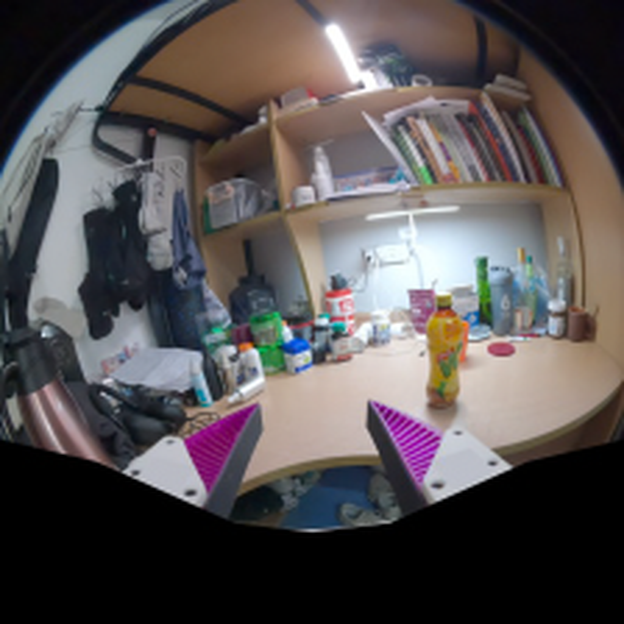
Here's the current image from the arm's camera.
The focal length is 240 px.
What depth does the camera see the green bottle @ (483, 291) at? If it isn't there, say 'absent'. I'd say 690 mm.
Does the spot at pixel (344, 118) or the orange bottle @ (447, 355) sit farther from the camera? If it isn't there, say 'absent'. Looks like the spot at pixel (344, 118).
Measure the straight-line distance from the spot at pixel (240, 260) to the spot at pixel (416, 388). Estimated: 907 mm.
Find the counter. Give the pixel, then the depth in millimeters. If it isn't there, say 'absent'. (330, 419), 434 mm
